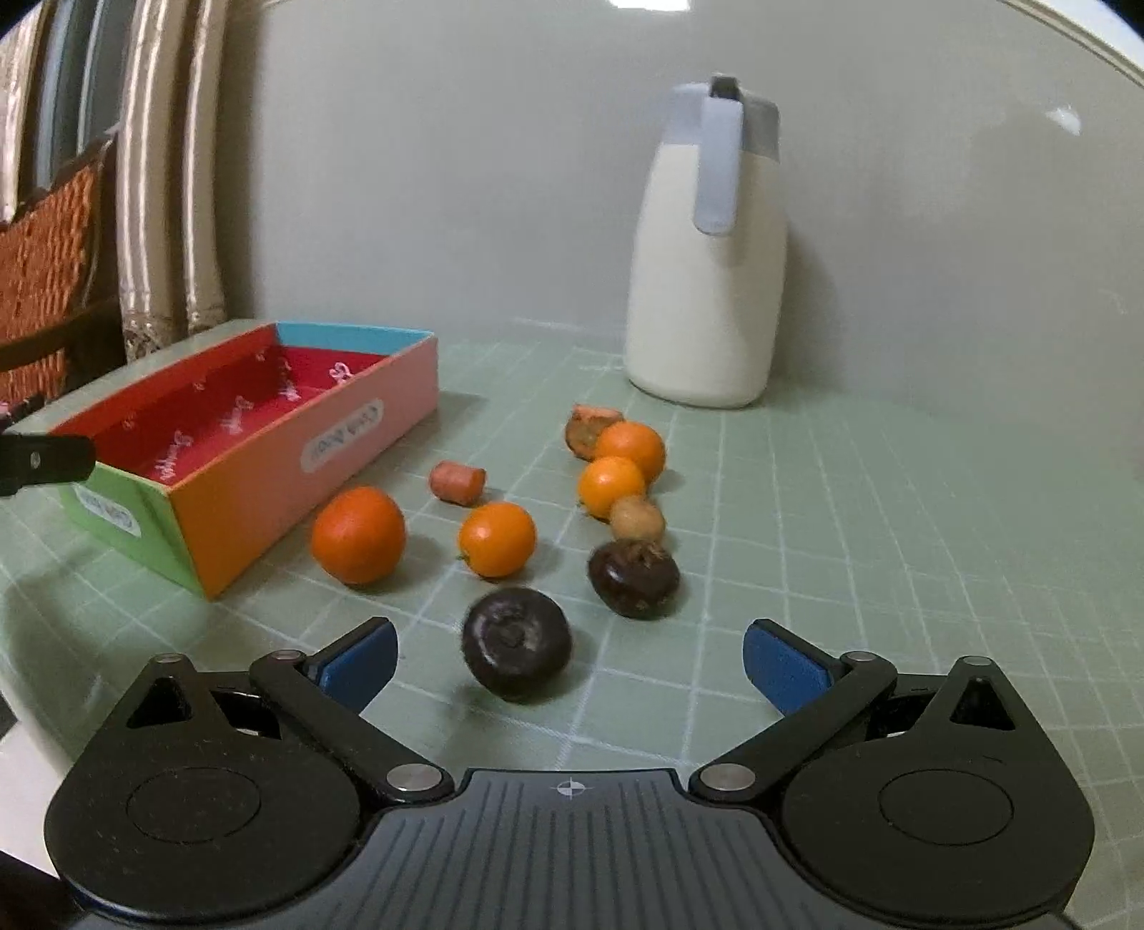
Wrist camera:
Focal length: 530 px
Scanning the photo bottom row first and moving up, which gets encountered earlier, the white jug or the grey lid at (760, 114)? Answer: the white jug
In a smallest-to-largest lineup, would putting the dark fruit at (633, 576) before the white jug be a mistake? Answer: no
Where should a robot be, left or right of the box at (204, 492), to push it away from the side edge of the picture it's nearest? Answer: left
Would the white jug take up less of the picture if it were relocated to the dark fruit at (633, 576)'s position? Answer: no
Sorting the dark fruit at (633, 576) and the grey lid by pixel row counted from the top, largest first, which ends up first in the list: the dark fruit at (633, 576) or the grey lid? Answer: the dark fruit
